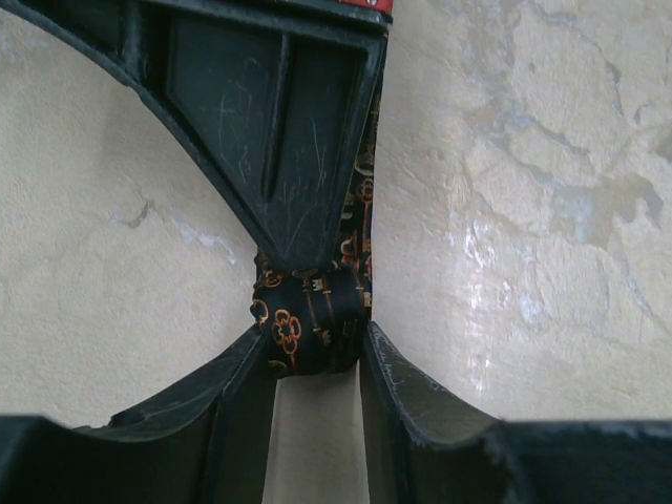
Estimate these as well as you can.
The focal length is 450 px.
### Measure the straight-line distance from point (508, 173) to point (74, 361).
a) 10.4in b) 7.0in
b) 7.0in

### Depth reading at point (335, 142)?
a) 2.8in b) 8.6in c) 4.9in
c) 4.9in

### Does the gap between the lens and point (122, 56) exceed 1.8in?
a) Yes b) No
a) Yes

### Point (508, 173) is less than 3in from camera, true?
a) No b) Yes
a) No

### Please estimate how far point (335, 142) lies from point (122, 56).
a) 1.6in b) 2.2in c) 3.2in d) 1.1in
b) 2.2in

